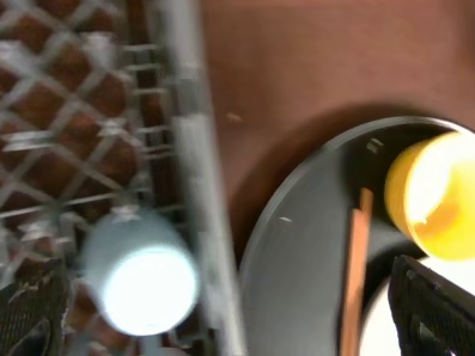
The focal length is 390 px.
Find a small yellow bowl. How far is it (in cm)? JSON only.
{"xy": [449, 194], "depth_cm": 40.2}
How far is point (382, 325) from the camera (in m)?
0.384
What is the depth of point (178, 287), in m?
0.233
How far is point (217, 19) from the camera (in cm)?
34.5
